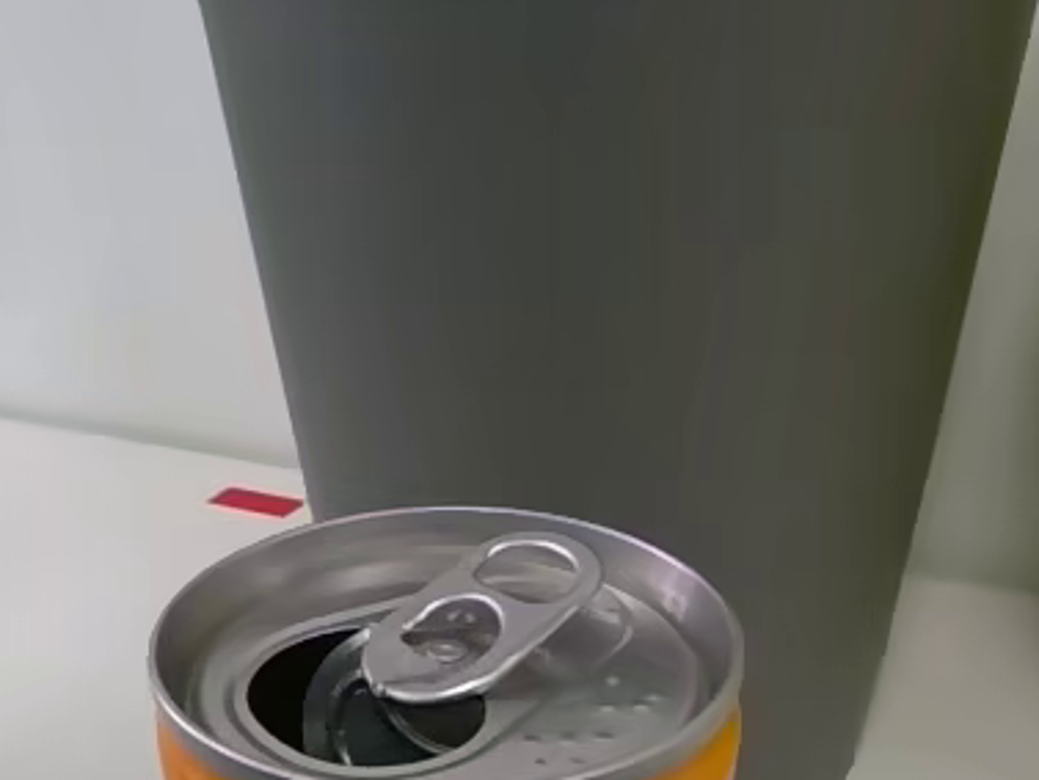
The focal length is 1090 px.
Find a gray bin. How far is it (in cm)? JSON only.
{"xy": [712, 208], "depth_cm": 19.3}
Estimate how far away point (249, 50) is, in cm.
21.5
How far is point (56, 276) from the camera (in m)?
0.567
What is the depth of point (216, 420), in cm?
56.0
